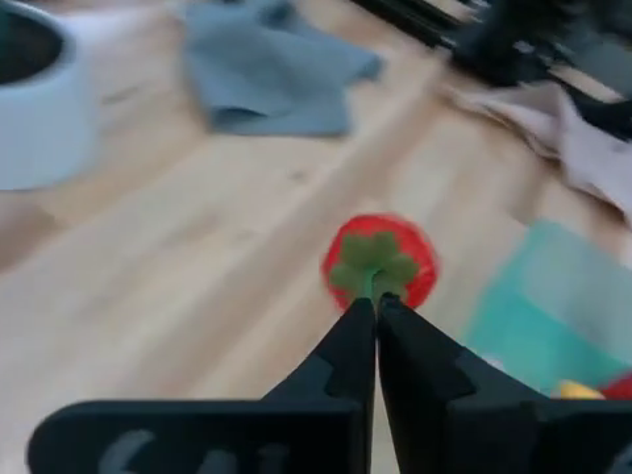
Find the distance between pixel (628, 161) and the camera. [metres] ~0.45 m.
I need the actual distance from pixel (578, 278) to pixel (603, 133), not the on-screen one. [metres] ~0.28 m.
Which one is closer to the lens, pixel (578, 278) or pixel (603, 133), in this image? Pixel (578, 278).
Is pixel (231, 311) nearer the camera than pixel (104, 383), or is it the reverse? Pixel (104, 383).
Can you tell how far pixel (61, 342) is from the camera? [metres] ~0.23 m.
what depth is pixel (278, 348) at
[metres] ~0.26 m.
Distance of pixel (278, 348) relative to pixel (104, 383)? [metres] ~0.09 m.
